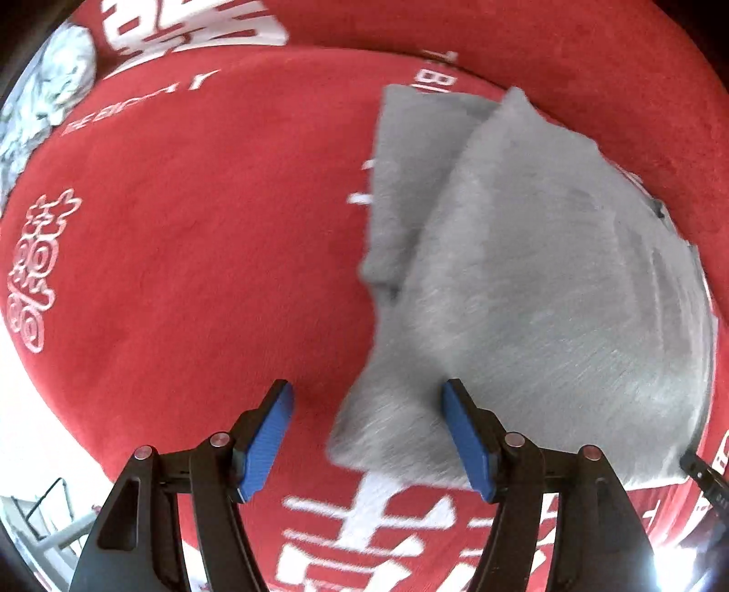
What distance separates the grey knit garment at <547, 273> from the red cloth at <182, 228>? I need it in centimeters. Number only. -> 21.7
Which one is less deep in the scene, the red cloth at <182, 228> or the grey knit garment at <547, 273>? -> grey knit garment
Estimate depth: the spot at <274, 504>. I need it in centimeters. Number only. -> 12.0
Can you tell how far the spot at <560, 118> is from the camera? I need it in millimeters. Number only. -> 184
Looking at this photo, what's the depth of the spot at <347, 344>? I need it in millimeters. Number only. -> 136
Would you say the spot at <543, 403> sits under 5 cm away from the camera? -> no
